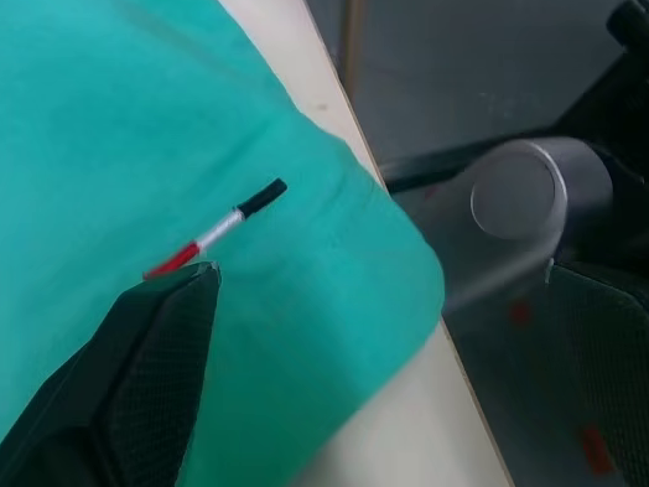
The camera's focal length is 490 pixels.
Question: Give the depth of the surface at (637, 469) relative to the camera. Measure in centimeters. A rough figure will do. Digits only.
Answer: 7

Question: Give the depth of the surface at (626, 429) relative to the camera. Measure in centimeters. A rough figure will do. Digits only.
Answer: 8

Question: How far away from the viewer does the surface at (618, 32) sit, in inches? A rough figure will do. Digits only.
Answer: 18

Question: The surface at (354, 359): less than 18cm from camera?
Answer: yes

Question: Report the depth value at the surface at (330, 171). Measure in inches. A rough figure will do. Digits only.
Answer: 6

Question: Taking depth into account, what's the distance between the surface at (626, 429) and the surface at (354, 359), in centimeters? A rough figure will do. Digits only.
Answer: 6

